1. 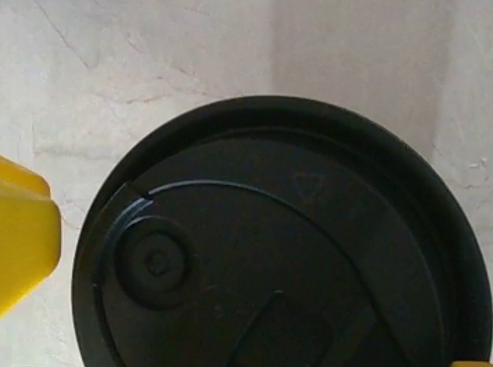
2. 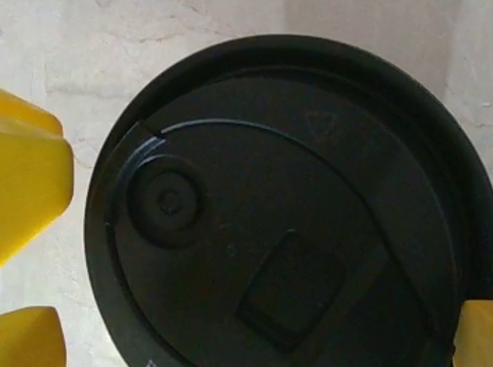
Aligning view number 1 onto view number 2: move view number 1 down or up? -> up
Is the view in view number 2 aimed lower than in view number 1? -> yes
